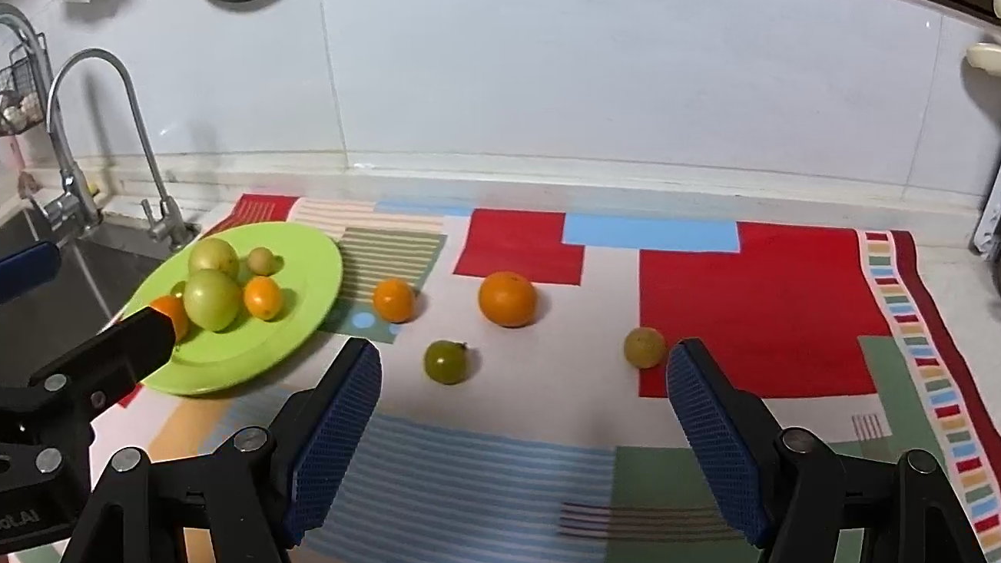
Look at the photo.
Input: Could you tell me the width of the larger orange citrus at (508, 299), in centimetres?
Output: I'd say 4.3 cm.
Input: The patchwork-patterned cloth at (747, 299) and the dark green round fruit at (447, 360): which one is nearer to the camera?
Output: It looks like the dark green round fruit is nearer.
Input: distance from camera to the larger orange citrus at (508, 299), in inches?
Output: About 12.6 in from the camera.
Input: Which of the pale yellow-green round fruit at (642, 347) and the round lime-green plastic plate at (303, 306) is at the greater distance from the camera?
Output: the round lime-green plastic plate
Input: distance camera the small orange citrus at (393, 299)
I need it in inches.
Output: Approximately 13.0 in.
